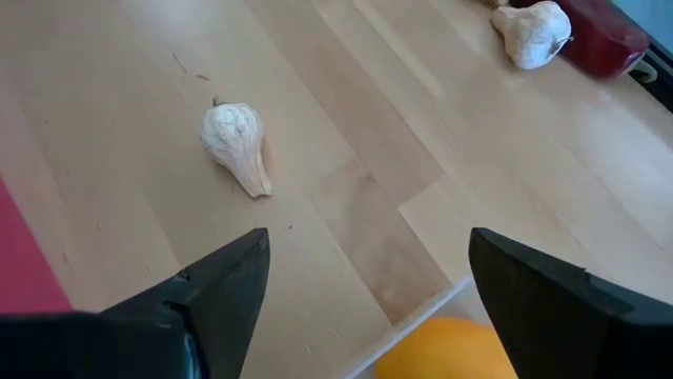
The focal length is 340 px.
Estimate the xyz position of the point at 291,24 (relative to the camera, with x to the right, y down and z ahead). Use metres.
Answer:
(-0.037, -0.139, 0.290)

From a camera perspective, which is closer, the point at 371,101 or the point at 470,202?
the point at 470,202

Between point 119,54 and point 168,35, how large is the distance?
4.1 centimetres

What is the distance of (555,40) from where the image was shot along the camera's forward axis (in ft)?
0.839

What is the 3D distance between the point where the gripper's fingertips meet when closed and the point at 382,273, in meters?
0.123

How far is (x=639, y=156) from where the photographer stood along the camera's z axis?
26.3 cm

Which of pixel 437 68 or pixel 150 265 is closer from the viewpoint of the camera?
pixel 150 265

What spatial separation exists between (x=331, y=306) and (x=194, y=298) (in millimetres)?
162

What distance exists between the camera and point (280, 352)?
8.11 inches

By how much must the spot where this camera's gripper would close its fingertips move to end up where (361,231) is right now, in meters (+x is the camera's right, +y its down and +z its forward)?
(0.007, 0.010, 0.124)

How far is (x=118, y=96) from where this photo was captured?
10.18 inches

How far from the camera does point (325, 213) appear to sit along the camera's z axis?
9.30 inches

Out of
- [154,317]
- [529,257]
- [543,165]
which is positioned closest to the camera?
[154,317]

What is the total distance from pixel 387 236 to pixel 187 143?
0.516 ft

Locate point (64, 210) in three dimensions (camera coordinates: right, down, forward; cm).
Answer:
(-18.1, 1.4, 22.7)

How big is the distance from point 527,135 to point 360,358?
205 millimetres

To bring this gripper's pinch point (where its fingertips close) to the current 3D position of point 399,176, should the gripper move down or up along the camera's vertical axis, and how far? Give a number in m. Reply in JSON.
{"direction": "up", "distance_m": 0.028}

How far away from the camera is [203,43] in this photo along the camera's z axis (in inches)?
10.99

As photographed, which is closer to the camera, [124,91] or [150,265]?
[150,265]

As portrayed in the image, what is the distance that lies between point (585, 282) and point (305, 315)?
17.1cm

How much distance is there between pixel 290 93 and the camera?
0.267 meters

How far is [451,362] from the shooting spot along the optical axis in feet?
0.529

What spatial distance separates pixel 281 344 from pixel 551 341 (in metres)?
0.168

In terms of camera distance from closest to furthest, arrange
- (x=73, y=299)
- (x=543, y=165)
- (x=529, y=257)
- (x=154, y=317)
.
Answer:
(x=154, y=317), (x=529, y=257), (x=73, y=299), (x=543, y=165)

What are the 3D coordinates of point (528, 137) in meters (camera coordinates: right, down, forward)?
(0.150, -0.040, 0.264)

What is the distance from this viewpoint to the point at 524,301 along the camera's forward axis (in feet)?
0.264

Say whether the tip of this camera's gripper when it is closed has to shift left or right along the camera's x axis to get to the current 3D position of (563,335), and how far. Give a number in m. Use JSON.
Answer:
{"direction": "right", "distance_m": 0.036}
